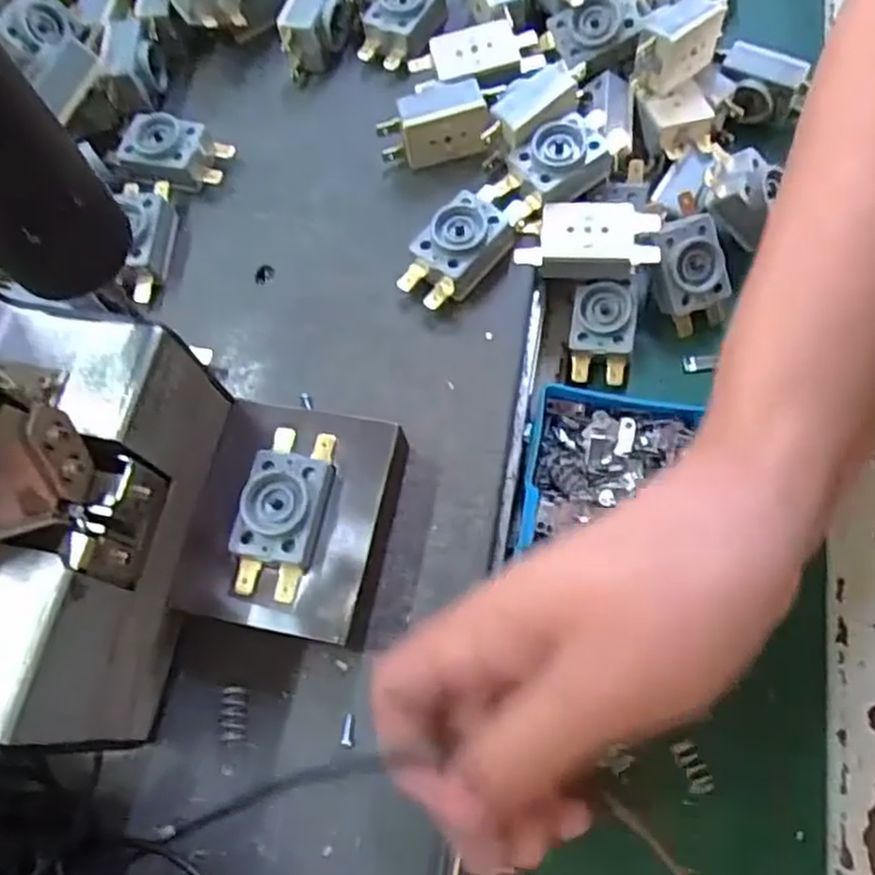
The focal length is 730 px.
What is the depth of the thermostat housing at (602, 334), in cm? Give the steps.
Opposite edges: (601, 281), (586, 384)
Physical size ~ 4.6 cm
Apparent size = sqrt((601 - 586)**2 + (384 - 281)**2) = 104 px
Depth = focal length * physical size / apparent size = 730 * 4.6 / 104 = 32.3 cm
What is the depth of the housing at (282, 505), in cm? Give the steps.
Opposite edges: (292, 427), (249, 596)
Physical size ~ 6.1 cm
Apparent size = sqrt((292 - 249)**2 + (596 - 427)**2) = 174 px
Depth = focal length * physical size / apparent size = 730 * 6.1 / 174 = 25.6 cm
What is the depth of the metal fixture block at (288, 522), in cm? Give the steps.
Opposite edges: (321, 412), (258, 630)
Physical size ~ 8.4 cm
Apparent size = sqrt((321 - 258)**2 + (630 - 412)**2) = 227 px
Depth = focal length * physical size / apparent size = 730 * 8.4 / 227 = 27.0 cm
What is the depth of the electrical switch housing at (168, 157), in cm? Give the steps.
Opposite edges: (119, 143), (224, 175)
Physical size ~ 5.2 cm
Apparent size = sqrt((224 - 119)**2 + (175 - 143)**2) = 110 px
Depth = focal length * physical size / apparent size = 730 * 5.2 / 110 = 34.5 cm
